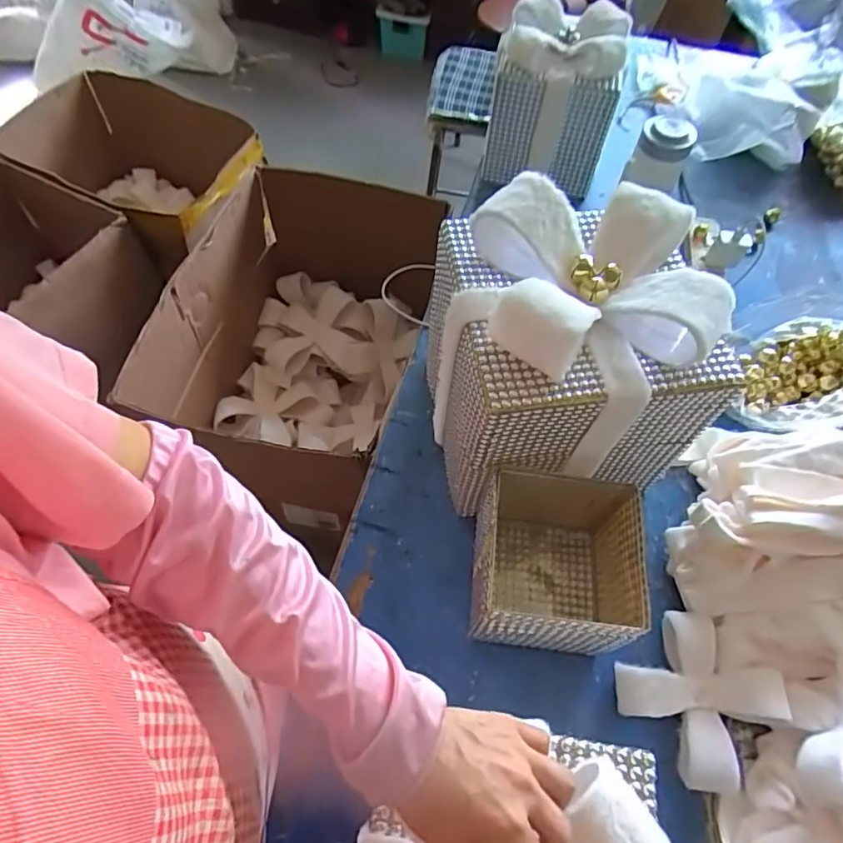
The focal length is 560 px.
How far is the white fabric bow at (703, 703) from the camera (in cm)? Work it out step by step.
Edge pixels: (662, 621), (791, 722)
Actual size: about 18.4 cm
Size in the image = sqrt((791 - 662)^2 + (722 - 621)^2) = 164 px
Distance from the camera = focal length * actual size / size in the image = 560 * 18.4 / 164 = 62.8 cm
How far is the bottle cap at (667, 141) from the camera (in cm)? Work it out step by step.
Edge pixels: (639, 138), (697, 138)
Actual size: about 12.0 cm
Size in the image = 697 - 639 = 58 px
Distance from the camera = focal length * actual size / size in the image = 560 * 12.0 / 58 = 115.9 cm
